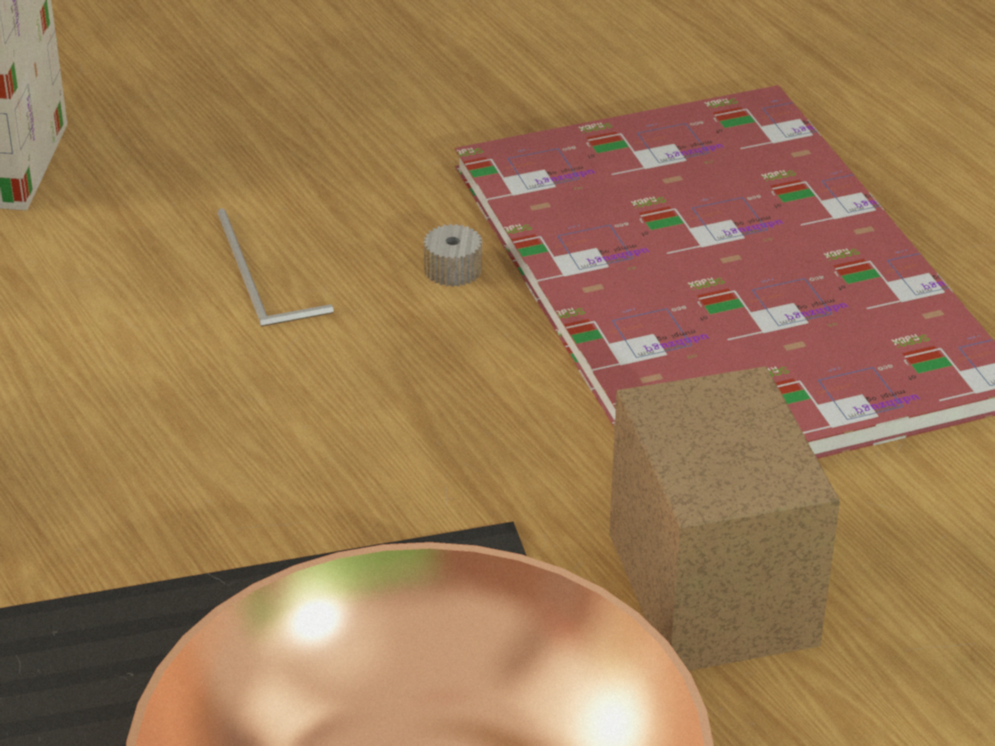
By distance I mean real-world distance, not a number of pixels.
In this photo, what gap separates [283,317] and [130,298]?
6.8 centimetres

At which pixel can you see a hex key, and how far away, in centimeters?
(253, 288), 98.1 centimeters

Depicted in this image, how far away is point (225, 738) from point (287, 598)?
52 millimetres

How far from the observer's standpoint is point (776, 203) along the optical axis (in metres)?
1.02

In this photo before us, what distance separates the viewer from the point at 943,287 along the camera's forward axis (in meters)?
0.97

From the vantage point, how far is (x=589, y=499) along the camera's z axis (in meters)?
0.89

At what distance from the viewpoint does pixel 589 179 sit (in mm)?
1033

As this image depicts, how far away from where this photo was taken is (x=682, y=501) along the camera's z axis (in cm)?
77.9

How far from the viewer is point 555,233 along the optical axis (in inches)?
39.42

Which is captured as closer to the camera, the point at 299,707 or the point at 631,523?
the point at 299,707

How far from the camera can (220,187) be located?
104.5 centimetres

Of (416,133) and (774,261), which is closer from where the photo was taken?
(774,261)

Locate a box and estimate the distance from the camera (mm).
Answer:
(721,517), 773 mm

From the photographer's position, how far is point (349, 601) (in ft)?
2.61

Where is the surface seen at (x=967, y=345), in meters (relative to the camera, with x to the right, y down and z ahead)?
(0.191, -0.011, 0.943)

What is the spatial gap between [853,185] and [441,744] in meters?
0.37

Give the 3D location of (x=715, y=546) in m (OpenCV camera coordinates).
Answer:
(0.073, 0.058, 0.780)

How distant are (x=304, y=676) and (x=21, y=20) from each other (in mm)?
360

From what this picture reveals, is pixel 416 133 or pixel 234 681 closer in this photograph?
pixel 234 681
